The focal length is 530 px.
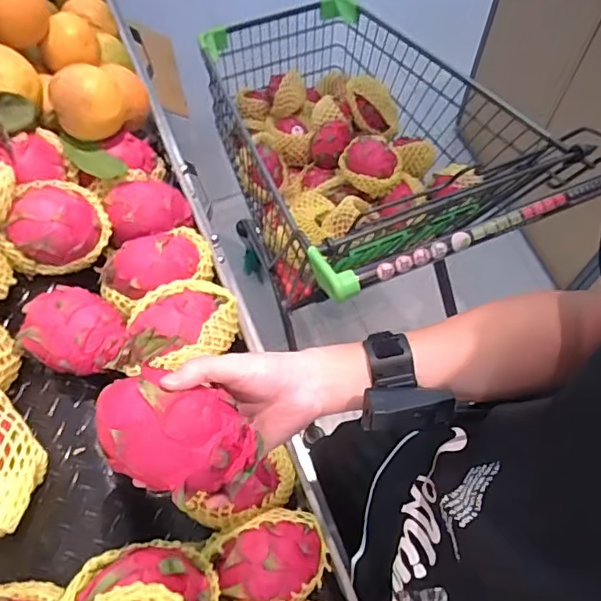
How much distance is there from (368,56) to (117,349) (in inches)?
46.37

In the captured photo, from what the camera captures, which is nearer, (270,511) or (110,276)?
(270,511)

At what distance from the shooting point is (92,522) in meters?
0.503

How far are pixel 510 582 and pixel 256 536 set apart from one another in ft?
0.870

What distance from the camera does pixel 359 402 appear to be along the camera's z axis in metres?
0.428

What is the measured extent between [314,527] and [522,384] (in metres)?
0.233

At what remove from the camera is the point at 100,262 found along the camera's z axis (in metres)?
0.672

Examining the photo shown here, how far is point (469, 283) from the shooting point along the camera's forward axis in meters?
1.671

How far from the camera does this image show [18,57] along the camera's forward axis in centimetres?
65.9

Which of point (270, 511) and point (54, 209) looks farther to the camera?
point (54, 209)

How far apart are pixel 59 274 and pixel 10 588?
33.8 centimetres

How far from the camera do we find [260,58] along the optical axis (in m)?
1.439

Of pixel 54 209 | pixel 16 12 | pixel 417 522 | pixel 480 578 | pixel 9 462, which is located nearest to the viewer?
pixel 480 578

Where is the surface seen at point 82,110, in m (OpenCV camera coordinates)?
(-0.246, -0.207, 0.666)

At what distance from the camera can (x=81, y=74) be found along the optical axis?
67.4cm

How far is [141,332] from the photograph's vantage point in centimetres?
58.2

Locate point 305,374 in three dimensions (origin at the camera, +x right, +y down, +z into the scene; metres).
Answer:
(0.005, 0.063, 0.422)

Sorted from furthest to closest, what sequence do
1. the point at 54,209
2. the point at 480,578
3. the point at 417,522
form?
the point at 54,209 → the point at 417,522 → the point at 480,578

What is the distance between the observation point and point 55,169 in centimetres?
66.8

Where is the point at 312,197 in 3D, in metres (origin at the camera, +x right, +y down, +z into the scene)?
(0.030, -0.197, 1.152)

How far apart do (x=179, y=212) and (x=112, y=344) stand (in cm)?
22.1

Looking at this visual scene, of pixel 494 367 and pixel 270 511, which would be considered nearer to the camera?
pixel 494 367

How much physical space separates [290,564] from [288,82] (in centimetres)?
113.6
